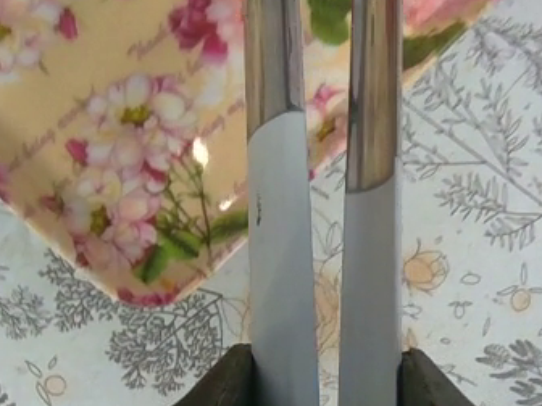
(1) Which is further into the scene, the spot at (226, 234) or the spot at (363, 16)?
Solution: The more distant is the spot at (226, 234).
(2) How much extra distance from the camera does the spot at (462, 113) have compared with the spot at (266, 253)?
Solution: It's 14.5 centimeters farther away.
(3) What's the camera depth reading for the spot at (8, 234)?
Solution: Around 24.8 centimeters.
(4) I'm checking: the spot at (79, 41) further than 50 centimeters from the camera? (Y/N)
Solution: N
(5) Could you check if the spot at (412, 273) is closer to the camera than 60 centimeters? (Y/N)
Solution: Y
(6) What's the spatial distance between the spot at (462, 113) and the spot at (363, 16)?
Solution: About 14.8 centimeters apart.
